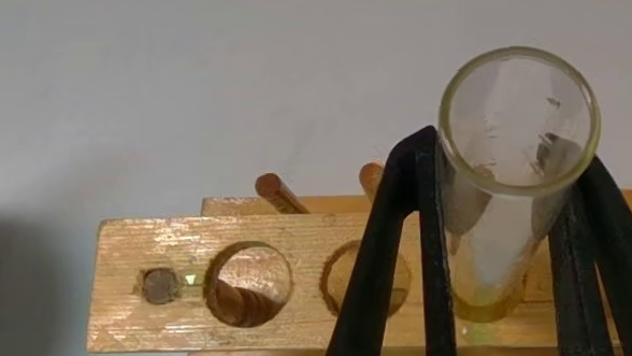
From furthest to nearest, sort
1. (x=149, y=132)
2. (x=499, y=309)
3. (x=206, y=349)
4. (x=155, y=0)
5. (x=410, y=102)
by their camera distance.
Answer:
(x=155, y=0) → (x=149, y=132) → (x=410, y=102) → (x=206, y=349) → (x=499, y=309)

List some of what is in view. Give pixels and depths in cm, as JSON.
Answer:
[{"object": "wooden rack", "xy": [130, 313], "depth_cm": 18.8}]

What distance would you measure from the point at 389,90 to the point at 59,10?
16.2 centimetres

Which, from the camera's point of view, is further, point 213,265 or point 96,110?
point 96,110

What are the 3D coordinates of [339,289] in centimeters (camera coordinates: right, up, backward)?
(0.7, -2.9, -18.1)

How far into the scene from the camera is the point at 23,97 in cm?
33.1

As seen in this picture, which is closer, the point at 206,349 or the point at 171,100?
the point at 206,349

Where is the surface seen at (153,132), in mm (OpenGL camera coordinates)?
(-67, 19, -311)

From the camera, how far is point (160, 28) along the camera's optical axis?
0.328 m

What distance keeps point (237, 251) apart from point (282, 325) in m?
0.026

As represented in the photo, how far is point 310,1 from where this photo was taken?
0.316m

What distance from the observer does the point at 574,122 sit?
9.7 centimetres

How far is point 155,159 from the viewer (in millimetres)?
306

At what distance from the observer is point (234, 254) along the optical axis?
19.3 centimetres

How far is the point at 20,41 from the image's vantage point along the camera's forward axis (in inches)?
13.44

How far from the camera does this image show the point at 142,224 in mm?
196
